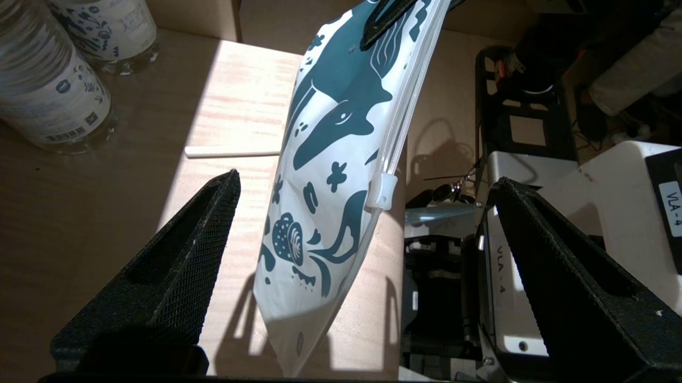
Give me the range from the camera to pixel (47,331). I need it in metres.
roughly 0.239 m

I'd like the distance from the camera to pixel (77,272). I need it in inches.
roughly 10.1 in

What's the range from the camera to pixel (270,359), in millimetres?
roughly 254 mm

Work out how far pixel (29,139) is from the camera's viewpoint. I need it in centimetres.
roughly 25.8 cm

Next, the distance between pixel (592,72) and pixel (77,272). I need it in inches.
roughly 70.1 in

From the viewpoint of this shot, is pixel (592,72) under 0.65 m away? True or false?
false

